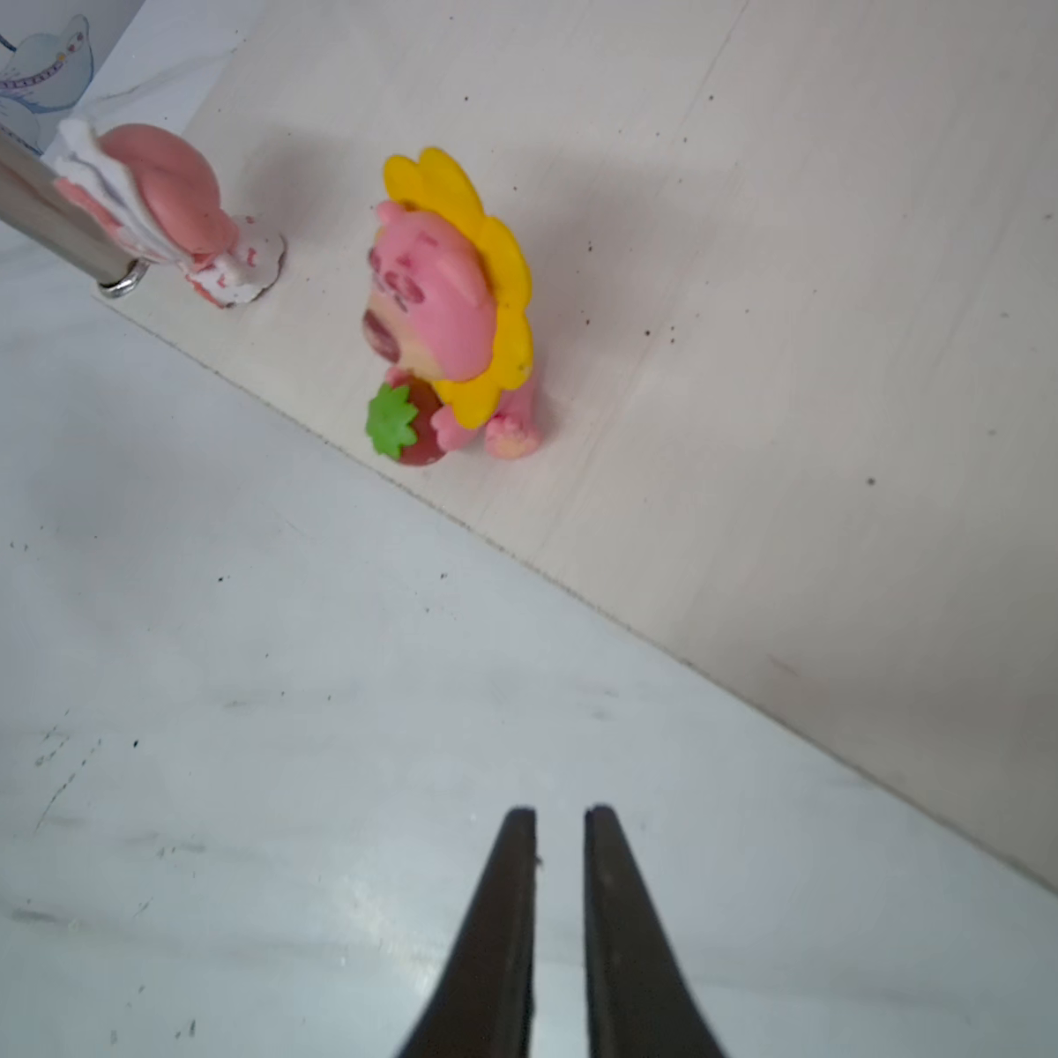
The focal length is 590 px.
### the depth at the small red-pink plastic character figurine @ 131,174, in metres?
0.172

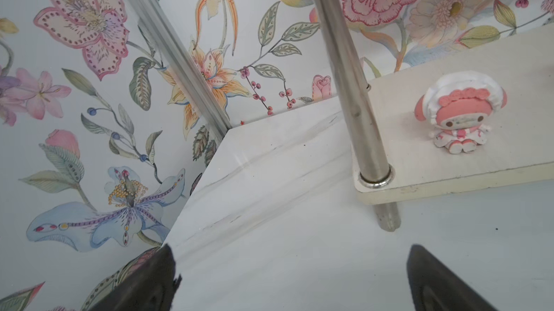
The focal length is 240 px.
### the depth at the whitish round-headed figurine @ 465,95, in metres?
0.168

